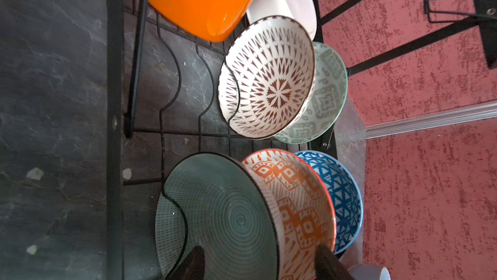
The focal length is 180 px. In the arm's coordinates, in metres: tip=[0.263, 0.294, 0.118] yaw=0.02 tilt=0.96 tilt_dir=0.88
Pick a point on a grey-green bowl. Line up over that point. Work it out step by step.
Grey-green bowl: at (226, 219)
Spot straight below the gripper: (186, 231)
Gap right in the image ≈ 0.021 m
Gap up in the image ≈ 0.010 m
Image right, in the arm's axes = (cos(yaw), sin(yaw)) = (cos(0.02), sin(0.02)) = (1.000, 0.020)
Image up, in the arm's axes = (-sin(yaw), cos(yaw)) = (-0.020, 1.000)
Move = gap right · image right + gap up · image up = 0.021 · (1.000, 0.020) + 0.010 · (-0.020, 1.000) = (0.021, 0.010) m
Target = tip + move = (0.263, 0.294) + (0.021, 0.010) = (0.284, 0.304) m
Length of the move = √(0.021² + 0.010²) = 0.023 m
Lined up already (within 0.02 m)? 0.023 ≥ 0.02, so no
